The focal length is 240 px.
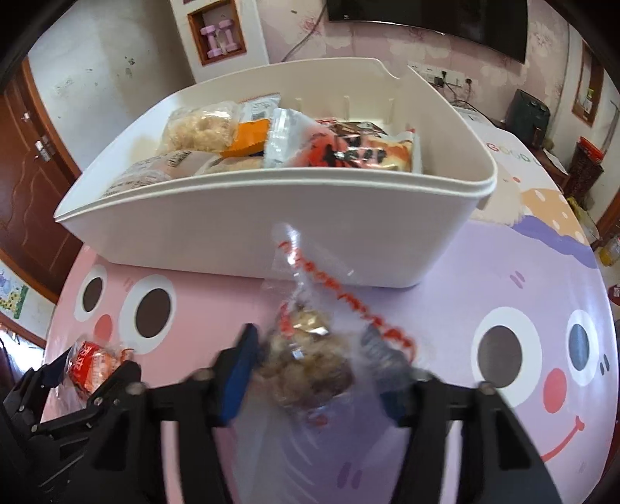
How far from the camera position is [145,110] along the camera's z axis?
150.6 cm

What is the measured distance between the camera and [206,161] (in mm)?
179

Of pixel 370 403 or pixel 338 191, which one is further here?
pixel 370 403

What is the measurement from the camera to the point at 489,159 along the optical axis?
6.4cm

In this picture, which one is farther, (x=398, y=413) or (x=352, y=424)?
(x=352, y=424)

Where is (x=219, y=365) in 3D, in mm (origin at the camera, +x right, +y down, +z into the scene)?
(-37, 40, 85)

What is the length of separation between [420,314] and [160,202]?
5.84 inches

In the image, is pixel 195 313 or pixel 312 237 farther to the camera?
pixel 195 313

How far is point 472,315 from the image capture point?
0.121m

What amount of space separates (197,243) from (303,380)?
87 millimetres

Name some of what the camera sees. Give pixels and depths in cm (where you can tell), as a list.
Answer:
- clear nut packet [305,365]
- white bin [267,226]: 9.4 cm

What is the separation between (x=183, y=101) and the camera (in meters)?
0.240

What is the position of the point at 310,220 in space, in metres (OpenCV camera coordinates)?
(0.000, -0.017, 0.086)

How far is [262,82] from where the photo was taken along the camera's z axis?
8.82 inches

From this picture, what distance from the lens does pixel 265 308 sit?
0.470 feet

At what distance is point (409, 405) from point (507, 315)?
0.356 ft

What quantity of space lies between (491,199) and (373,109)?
17.3 cm

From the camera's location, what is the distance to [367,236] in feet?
0.292
